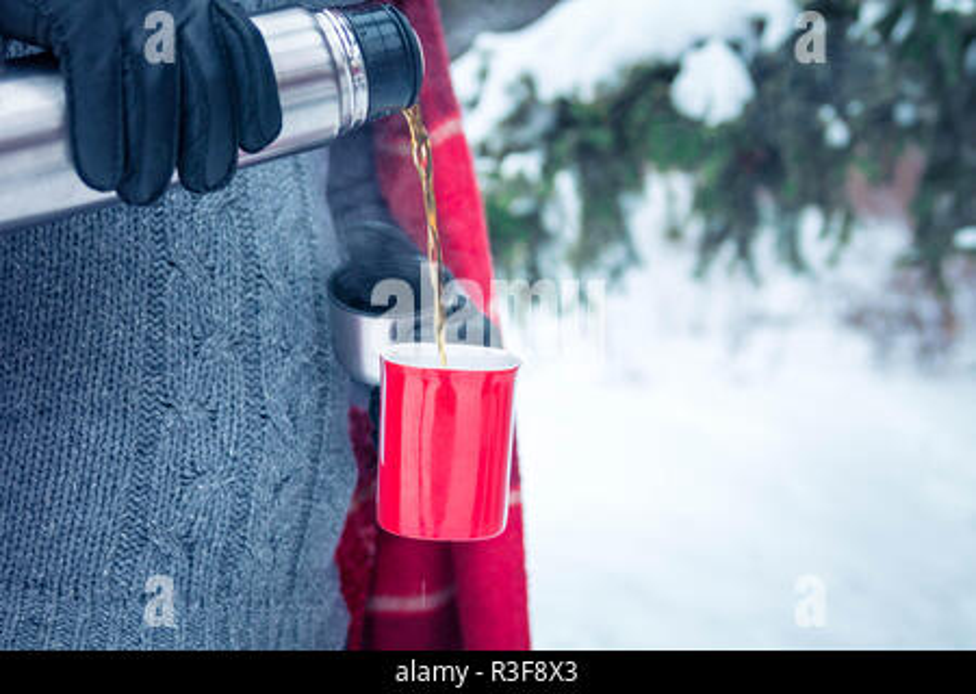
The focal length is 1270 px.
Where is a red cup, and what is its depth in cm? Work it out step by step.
Position in the image: (445, 441)
Endpoints: (441, 538), (450, 345)
Apparent size = √((450 - 441)² + (538 - 345)²) = 193 px
Real size ≈ 10.5 cm
Depth = focal length · real size / apparent size = 1270 · 10.5 / 193 = 69.1 cm
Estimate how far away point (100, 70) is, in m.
0.609
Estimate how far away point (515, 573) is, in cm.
89.7
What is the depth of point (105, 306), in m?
0.715
